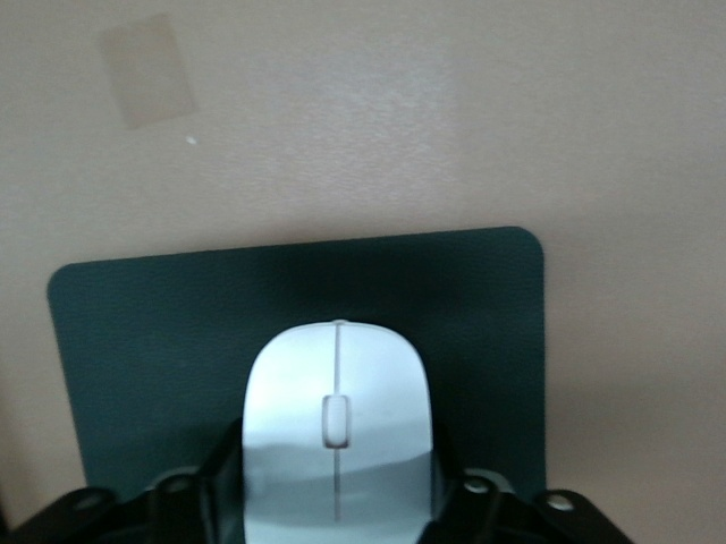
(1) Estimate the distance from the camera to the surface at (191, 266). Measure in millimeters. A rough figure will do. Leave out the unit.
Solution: 142
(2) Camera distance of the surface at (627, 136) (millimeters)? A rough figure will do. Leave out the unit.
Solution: 138
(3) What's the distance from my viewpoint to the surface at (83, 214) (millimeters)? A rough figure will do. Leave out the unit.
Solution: 141
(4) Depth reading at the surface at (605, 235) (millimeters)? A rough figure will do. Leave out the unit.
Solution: 143
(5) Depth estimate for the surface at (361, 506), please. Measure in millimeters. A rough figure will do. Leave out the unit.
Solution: 125
